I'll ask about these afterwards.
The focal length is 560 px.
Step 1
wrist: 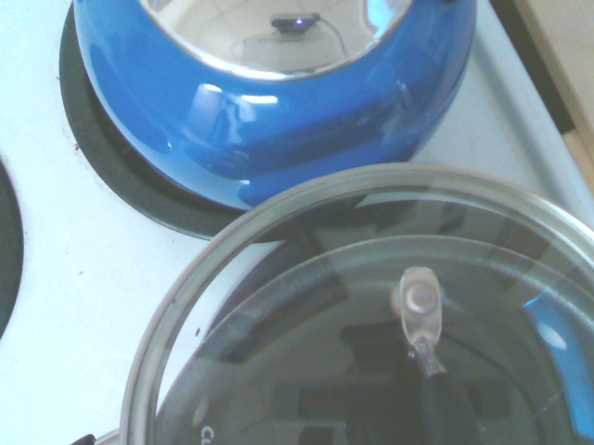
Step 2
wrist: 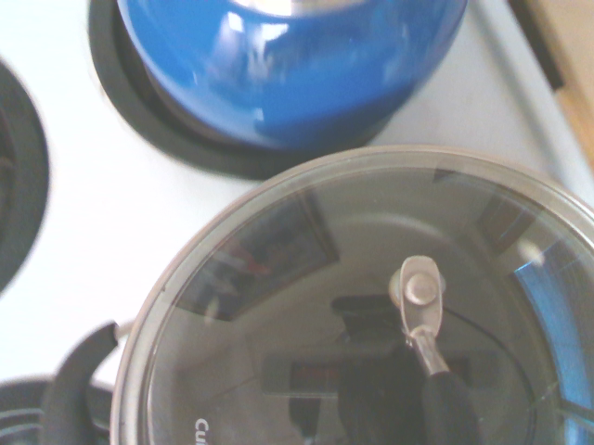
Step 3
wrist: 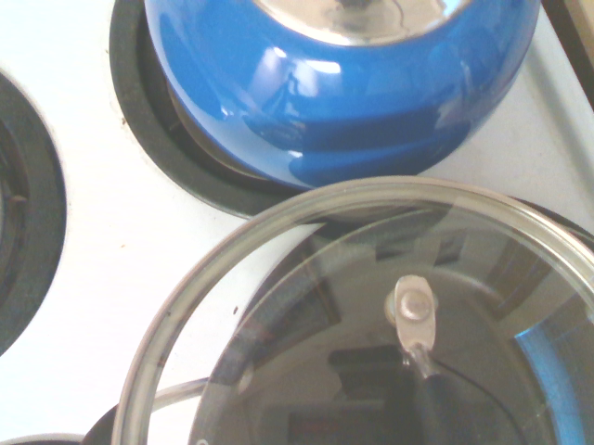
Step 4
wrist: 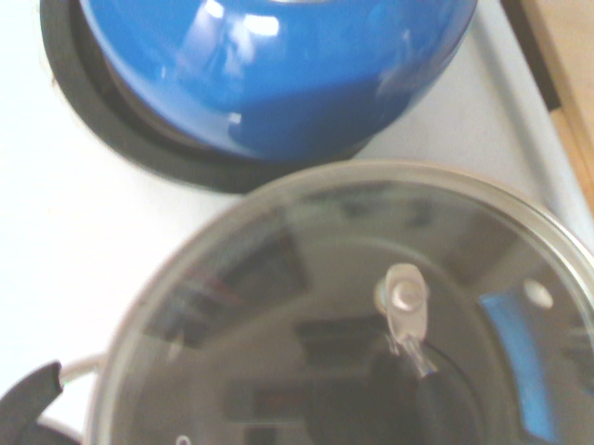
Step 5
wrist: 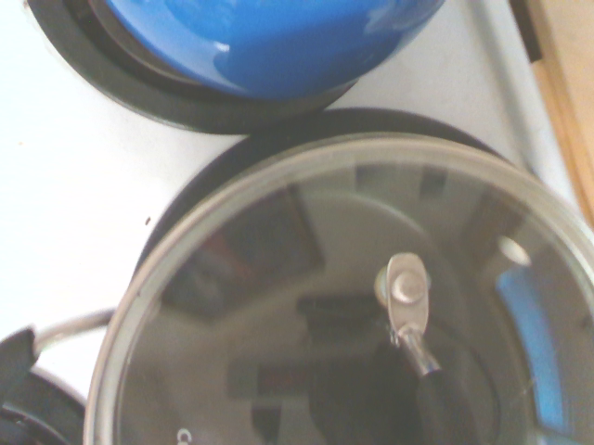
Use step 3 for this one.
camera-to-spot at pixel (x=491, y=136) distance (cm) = 30.5
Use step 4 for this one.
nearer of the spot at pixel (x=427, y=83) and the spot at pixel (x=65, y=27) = spot at pixel (x=427, y=83)
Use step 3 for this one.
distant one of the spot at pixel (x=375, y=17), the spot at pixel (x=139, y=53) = spot at pixel (x=139, y=53)
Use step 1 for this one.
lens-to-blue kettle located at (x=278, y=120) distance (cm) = 18.9
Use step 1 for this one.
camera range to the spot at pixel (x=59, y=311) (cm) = 28.2
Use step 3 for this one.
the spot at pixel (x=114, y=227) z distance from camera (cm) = 28.6
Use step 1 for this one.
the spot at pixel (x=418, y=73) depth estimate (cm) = 19.6
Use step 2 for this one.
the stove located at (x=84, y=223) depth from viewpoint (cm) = 30.6
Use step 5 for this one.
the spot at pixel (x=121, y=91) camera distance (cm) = 26.1
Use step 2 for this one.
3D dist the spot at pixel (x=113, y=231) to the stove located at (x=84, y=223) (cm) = 1.6
